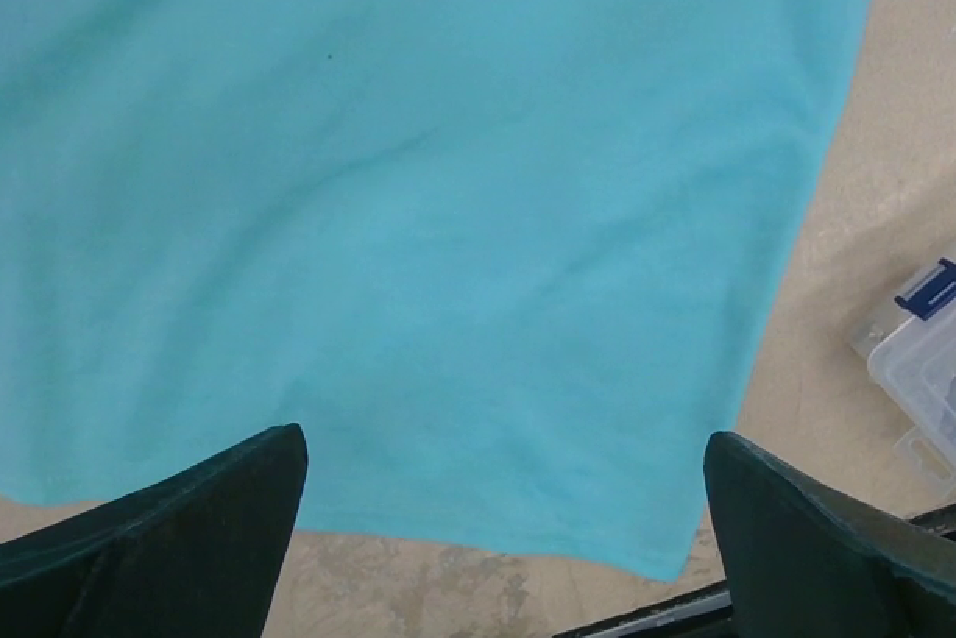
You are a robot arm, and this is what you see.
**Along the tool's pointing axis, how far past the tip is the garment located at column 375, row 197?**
15.6 cm ahead.

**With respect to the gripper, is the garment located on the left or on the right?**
Looks like left.

